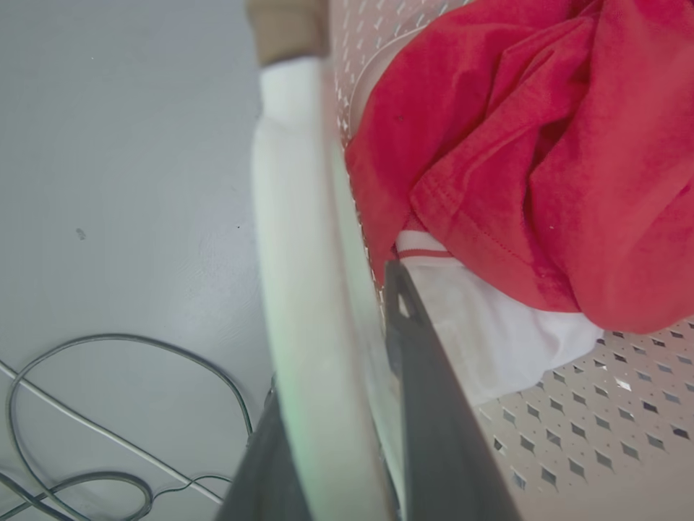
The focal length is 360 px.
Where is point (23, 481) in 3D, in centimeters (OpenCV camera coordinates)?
(-40.0, 27.4, 45.4)

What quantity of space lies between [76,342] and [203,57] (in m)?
0.33

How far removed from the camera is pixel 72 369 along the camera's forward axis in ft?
1.40

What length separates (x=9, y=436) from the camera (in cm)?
44.8

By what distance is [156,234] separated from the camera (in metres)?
0.38

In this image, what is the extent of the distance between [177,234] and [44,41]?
215 mm

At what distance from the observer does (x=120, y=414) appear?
1.451ft

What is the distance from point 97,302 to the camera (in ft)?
1.33

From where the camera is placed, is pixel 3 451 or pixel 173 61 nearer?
pixel 173 61

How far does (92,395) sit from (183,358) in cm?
12.4

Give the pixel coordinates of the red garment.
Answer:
(568,145)

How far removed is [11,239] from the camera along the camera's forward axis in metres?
0.39

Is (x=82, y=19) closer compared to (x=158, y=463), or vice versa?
(x=82, y=19)

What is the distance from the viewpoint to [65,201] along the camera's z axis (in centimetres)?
37.5

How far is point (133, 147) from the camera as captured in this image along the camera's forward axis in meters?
0.36

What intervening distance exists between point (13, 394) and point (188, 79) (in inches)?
16.18

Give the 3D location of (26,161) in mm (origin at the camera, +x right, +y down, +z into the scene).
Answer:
(-320, -99, 366)
